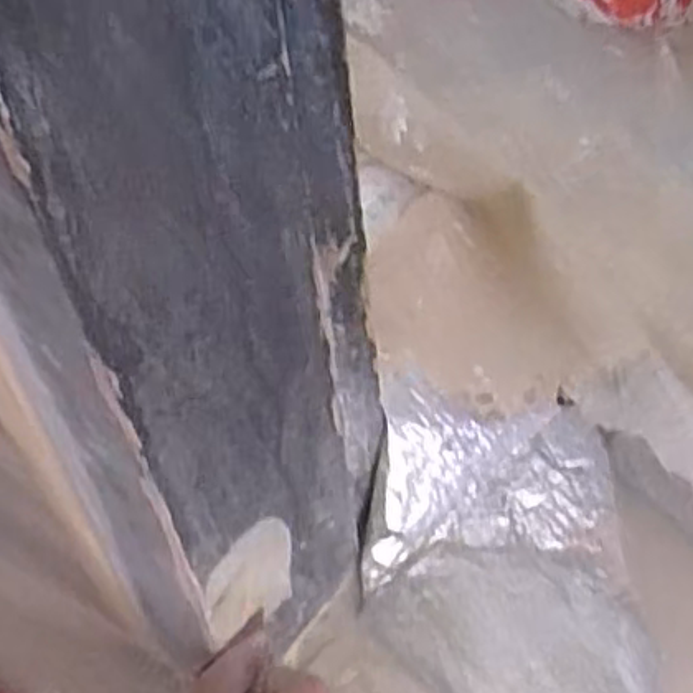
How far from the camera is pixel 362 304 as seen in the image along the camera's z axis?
0.41 metres

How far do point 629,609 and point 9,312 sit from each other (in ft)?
1.09

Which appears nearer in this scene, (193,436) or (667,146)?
(193,436)

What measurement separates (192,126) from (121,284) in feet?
0.15

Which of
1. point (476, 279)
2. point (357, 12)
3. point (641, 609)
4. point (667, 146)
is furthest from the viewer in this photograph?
point (357, 12)

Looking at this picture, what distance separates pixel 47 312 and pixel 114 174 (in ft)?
0.16

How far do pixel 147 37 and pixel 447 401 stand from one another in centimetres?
29.1

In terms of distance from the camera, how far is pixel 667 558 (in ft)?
1.58

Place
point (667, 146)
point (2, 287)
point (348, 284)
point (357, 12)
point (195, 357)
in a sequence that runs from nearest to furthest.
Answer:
point (2, 287), point (195, 357), point (348, 284), point (667, 146), point (357, 12)

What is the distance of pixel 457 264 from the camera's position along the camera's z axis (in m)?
0.52

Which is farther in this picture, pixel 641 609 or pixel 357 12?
pixel 357 12

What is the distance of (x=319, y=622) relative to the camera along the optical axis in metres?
0.48

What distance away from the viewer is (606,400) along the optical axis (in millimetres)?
429

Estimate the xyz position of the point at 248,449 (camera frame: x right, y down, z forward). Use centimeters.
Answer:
(-3.6, 3.8, 35.7)

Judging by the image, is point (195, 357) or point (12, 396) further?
point (12, 396)

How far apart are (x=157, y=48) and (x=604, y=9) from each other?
2.263ft

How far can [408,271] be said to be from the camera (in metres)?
0.50

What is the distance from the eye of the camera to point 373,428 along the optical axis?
47.1 centimetres

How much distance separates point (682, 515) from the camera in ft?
1.58

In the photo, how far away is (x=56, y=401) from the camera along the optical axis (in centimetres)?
31.1

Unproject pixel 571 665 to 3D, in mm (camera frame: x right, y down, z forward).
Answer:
(107, 151, 457)

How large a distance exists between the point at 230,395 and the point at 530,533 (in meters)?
0.22

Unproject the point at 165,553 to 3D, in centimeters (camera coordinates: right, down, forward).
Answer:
(-6.7, 7.6, 36.0)
